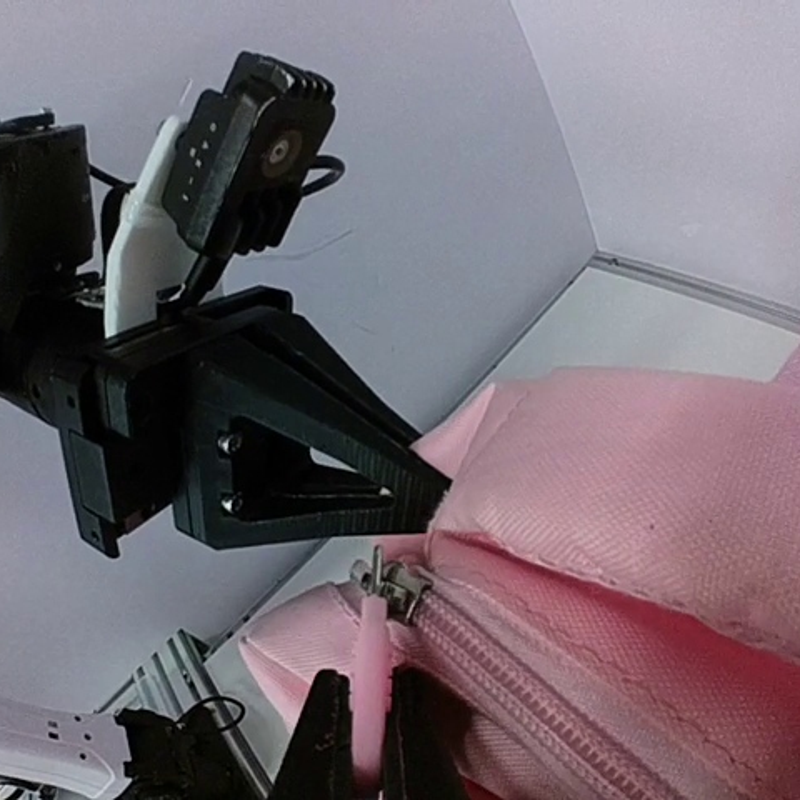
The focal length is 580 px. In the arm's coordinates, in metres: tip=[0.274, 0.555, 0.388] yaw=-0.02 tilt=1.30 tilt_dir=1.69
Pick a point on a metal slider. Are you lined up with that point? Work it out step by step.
Metal slider: pixel (395, 584)
Spot straight below the gripper: (392, 688)
Error right in the picture: about 0.009 m
Error up in the picture: about 0.013 m
Picture right, in the arm's axes = (cos(yaw), sin(yaw)) = (cos(-0.02), sin(-0.02)) = (1.000, -0.020)
Picture up, in the arm's axes = (-sin(yaw), cos(yaw)) = (0.020, 1.000)
Move = error right * picture right + error up * picture up = 0.009 * (1.000, -0.020) + 0.013 * (0.020, 1.000) = (0.009, 0.013) m
New position = tip + move = (0.274, 0.555) + (0.009, 0.013) = (0.283, 0.568) m
Length of the move = sqrt(0.009^2 + 0.013^2) = 0.016 m
Lined up (within 0.02 m)? 0.016 < 0.02, so yes
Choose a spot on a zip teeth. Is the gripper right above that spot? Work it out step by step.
Zip teeth: pixel (525, 700)
Spot straight below the gripper: (392, 688)
Error right in the picture: about 0.025 m
Error up in the picture: about -0.008 m
Picture right, in the arm's axes = (cos(yaw), sin(yaw)) = (cos(-0.02), sin(-0.02)) = (1.000, -0.020)
Picture up, in the arm's axes = (-sin(yaw), cos(yaw)) = (0.020, 1.000)
Move = error right * picture right + error up * picture up = 0.025 * (1.000, -0.020) + (-0.008) * (0.020, 1.000) = (0.025, -0.009) m
New position = tip + move = (0.274, 0.555) + (0.025, -0.009) = (0.299, 0.546) m
Length of the move = sqrt(0.025^2 + (-0.009)^2) = 0.027 m
Lined up (within 0.02 m)? 0.027 >= 0.02, so no
